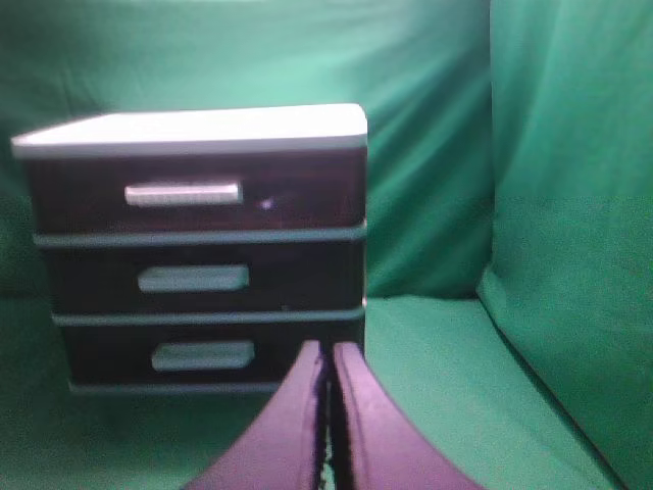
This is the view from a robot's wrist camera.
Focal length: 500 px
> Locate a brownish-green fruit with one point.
I'd need a view that shows the brownish-green fruit, and this one doesn't.
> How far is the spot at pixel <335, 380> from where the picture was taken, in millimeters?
97 millimetres
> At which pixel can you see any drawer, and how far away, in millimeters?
<297, 195>, 478 millimetres
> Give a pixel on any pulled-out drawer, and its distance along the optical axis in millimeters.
I can't see the pulled-out drawer here.
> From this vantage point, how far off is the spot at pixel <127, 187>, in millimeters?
481 millimetres
